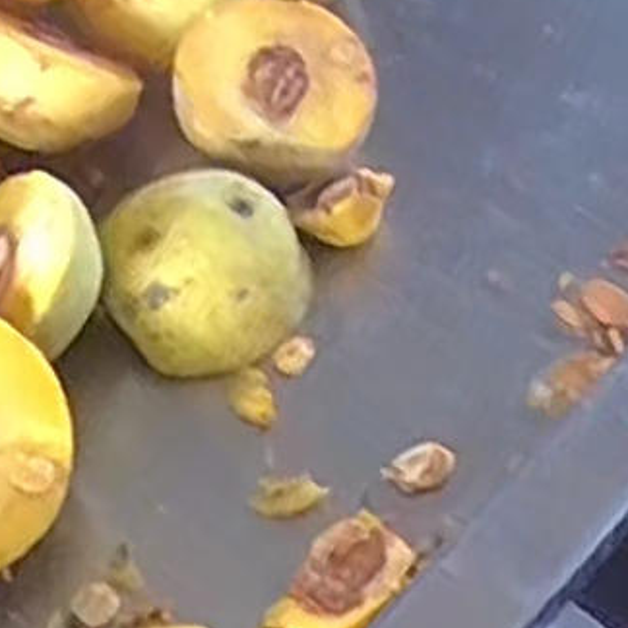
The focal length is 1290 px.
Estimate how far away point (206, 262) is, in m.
0.387
